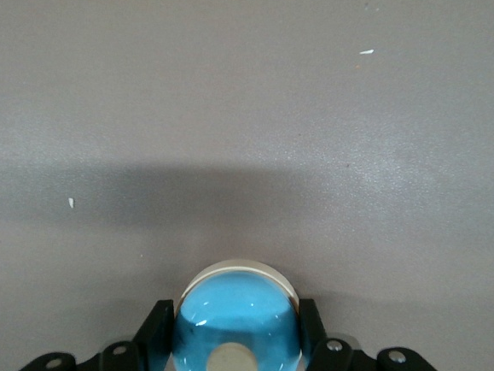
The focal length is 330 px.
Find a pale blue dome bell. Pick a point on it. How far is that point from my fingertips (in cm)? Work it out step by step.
Where the fingertips would meet: at (235, 314), depth: about 16.4 cm
Pale blue dome bell: at (236, 345), depth: about 12.3 cm
Forward = object depth - fingertip depth = 12.3 - 16.4 = -4.1 cm
Right of the fingertips: about 0.3 cm
Down from the fingertips: about -0.3 cm
Distance = sqrt(forward^2 + right^2 + down^2) = sqrt((-4.1)^2 + 0.3^2 + (-0.3)^2) = 4.1 cm
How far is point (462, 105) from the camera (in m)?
0.15
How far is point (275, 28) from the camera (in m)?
0.16
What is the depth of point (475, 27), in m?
0.15
